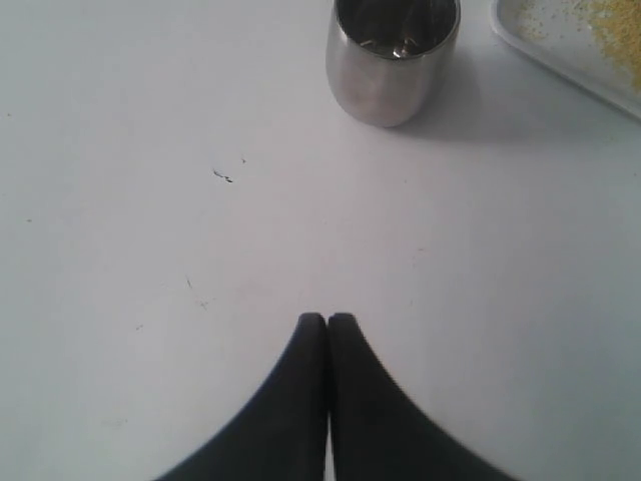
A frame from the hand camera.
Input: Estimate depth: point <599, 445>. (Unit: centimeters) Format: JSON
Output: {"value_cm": 25.8}
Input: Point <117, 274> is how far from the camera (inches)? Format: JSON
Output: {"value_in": 11.4}
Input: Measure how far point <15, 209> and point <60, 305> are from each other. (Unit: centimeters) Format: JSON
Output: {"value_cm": 7.0}
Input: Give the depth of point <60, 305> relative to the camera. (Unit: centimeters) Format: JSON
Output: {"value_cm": 28.1}
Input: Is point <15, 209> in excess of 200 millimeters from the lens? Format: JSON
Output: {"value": true}
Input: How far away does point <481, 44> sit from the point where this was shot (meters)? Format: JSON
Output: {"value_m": 0.360}
